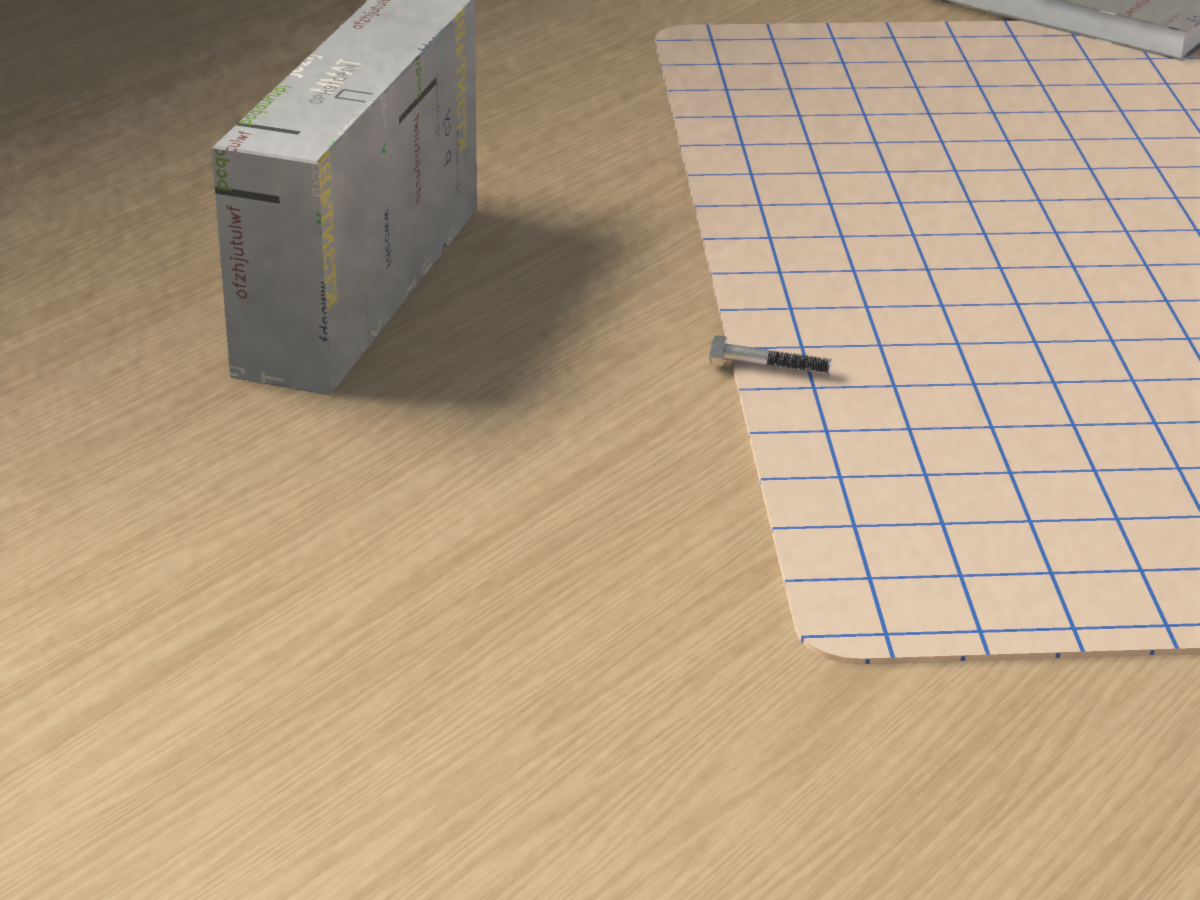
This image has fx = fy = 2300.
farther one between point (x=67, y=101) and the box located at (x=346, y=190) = point (x=67, y=101)
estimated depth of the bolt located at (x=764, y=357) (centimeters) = 82.5
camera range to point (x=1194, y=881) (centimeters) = 61.2
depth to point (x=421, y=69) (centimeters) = 84.4
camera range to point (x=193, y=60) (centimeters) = 106.1
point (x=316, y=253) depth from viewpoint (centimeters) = 78.2
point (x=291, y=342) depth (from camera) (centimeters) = 80.5
